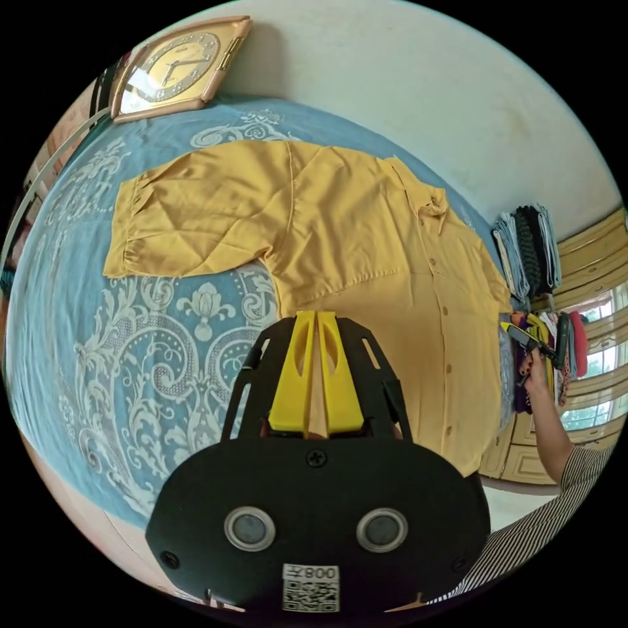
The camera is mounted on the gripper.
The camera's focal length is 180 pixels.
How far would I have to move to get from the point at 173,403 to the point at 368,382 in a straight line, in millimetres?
201 millimetres
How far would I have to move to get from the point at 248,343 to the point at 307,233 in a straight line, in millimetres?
161 millimetres
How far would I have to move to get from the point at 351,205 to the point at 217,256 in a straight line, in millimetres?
230 millimetres
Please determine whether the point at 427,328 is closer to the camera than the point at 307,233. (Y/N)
N
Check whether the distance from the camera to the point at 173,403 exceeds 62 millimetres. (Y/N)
Y
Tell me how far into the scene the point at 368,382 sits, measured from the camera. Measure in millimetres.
76 millimetres
